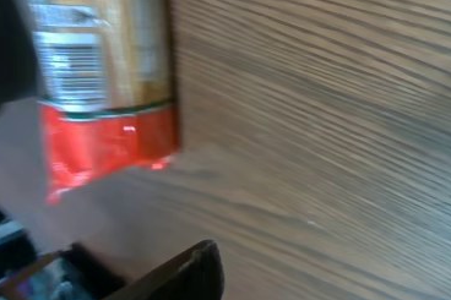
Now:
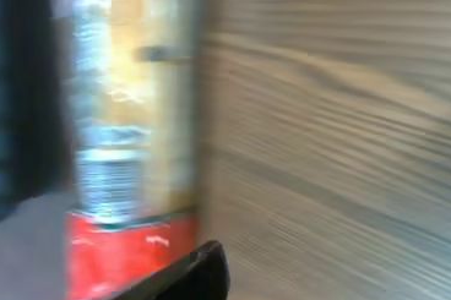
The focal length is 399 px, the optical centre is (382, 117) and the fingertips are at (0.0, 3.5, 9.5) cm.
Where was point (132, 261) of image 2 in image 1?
[109, 151]
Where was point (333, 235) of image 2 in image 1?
[312, 126]
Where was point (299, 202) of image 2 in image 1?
[274, 92]
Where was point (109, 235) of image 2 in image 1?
[80, 125]
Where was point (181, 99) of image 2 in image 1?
out of view
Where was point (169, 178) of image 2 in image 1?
[134, 68]
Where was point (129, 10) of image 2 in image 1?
out of view
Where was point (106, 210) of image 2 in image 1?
[71, 98]
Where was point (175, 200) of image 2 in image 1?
[147, 92]
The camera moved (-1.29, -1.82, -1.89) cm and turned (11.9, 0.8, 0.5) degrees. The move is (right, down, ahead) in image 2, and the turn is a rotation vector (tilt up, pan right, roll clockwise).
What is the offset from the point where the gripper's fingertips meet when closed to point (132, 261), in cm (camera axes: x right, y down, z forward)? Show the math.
Same point in image 1: (109, 151)
Lens distortion: small
With the camera's turn undone = (109, 151) rotated by (-11.9, -0.8, -0.5) degrees = (90, 241)
Parallax in x = 90 - 132 = -42 px
Pixels from centre = 90 - 382 = -292 px
Depth = (focal length × move right - pixels from centre × move ahead) / parallax = (399 × (-1.29) - (-292) × (-1.89)) / (-42) = (-514.71 - 551.88) / (-42) = -1066.59 / (-42) = 25.4 cm
Right of the camera ≈ -16.0 cm
Down from the camera ≈ 9.3 cm
From the fingertips = (right, down, depth) - fingertips = (-16.0, 9.3, 25.4) - (0.0, 3.5, 9.5) = (-16.0, 5.8, 15.9) cm
Between the fingers? no
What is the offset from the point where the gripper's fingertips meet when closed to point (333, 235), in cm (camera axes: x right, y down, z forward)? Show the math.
Same point in image 1: (312, 126)
Lens distortion: small
With the camera's turn undone = (312, 126) rotated by (-11.9, -0.8, -0.5) degrees = (305, 211)
Parallax in x = 305 - 333 = -28 px
Pixels from centre = 305 - 382 = -77 px
Depth = (focal length × move right - pixels from centre × move ahead) / parallax = (399 × (-1.29) - (-77) × (-1.89)) / (-28) = (-514.71 - 145.53) / (-28) = -660.24 / (-28) = 23.6 cm
Right of the camera = (x - centre x) × depth / focal length = (333 - 382) × 23.6 / 399 = -2.9 cm
Down from the camera = (y - centre y) × depth / focal length = (235 - 117) × 23.6 / 399 = 7.0 cm
From the fingertips = (right, down, depth) - fingertips = (-2.9, 7.0, 23.6) - (0.0, 3.5, 9.5) = (-2.9, 3.5, 14.1) cm
Between the fingers? no
